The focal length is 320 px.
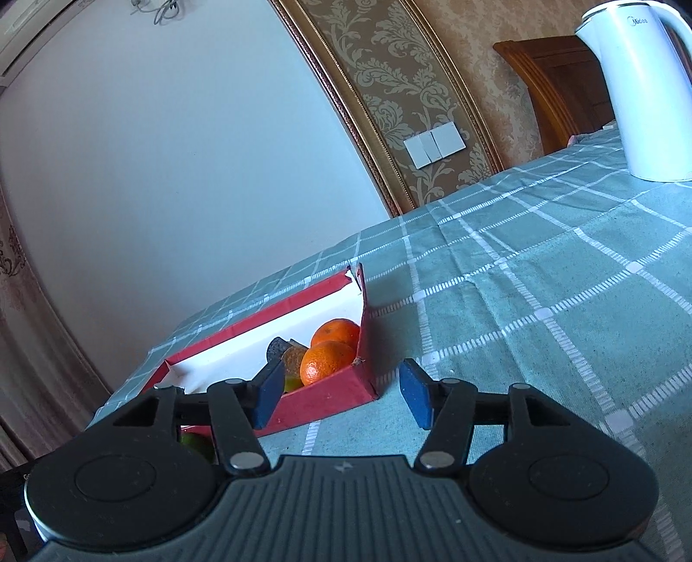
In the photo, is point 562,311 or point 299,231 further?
point 299,231

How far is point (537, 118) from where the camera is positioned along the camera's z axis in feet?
2.74

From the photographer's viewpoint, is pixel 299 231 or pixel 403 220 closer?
pixel 403 220

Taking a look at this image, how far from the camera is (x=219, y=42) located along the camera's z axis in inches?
28.50

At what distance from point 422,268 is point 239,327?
24.3 centimetres

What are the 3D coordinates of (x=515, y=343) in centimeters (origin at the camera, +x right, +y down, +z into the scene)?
(11.3, 3.6, 18.9)

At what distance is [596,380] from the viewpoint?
0.418 feet

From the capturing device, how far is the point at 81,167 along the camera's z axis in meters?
0.79

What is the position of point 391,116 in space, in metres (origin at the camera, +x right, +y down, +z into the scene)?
(0.135, -0.472, 0.795)

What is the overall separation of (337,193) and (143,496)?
920 millimetres

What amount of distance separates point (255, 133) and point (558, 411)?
3.125 ft

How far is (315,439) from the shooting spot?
0.20 m

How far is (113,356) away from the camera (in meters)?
0.97

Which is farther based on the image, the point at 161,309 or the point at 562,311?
the point at 161,309

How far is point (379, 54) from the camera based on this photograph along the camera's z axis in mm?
739

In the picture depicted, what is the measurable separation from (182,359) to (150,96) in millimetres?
875

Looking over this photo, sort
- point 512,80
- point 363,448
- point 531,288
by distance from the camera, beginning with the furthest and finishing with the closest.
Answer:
point 512,80 → point 531,288 → point 363,448

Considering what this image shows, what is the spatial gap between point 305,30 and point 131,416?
979 millimetres

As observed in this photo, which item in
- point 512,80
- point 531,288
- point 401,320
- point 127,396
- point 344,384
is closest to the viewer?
point 344,384

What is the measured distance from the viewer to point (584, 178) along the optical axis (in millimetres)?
355

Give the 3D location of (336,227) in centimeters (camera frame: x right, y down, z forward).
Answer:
(-1.8, -17.8, 93.4)

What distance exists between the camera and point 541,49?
752 millimetres

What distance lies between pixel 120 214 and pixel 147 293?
0.28 meters
